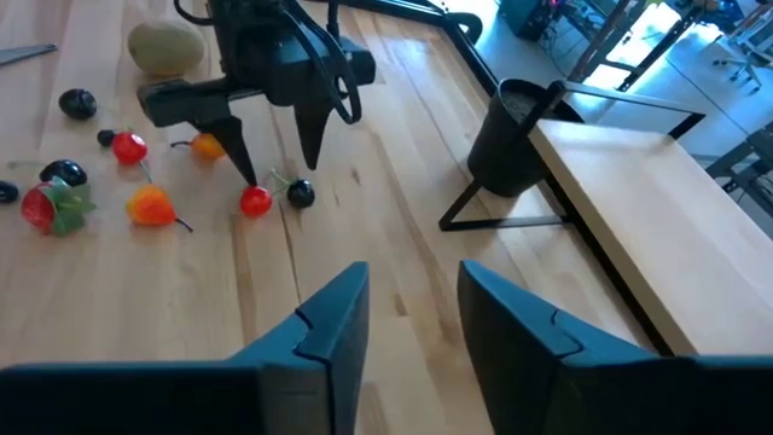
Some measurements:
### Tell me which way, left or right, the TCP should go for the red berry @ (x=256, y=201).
left

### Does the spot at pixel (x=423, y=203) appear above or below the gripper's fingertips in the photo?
above

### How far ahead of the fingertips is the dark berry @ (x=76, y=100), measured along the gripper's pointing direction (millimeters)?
232

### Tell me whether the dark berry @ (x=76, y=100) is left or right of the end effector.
left

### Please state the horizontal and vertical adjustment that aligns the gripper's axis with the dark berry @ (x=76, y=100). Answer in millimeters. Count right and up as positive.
-261, 31

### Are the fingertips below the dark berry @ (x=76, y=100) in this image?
yes

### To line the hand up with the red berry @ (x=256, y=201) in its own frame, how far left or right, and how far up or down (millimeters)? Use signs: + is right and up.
-115, -47

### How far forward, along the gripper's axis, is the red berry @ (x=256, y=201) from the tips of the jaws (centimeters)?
20.9

